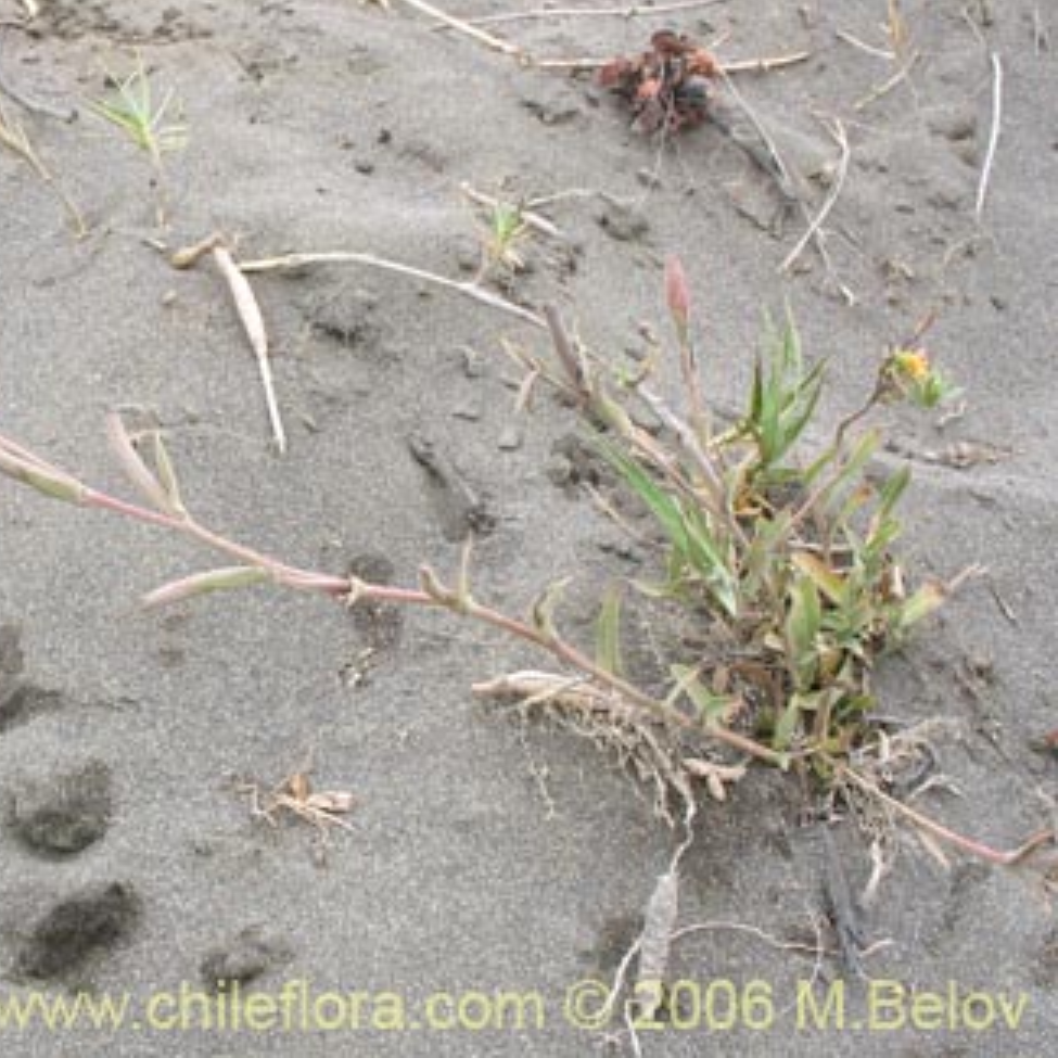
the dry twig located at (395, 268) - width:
0.4 cm
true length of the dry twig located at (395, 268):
11.3 cm
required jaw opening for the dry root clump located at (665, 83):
4.8 cm
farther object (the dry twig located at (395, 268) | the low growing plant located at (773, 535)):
the dry twig
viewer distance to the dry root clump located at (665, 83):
88.8 cm
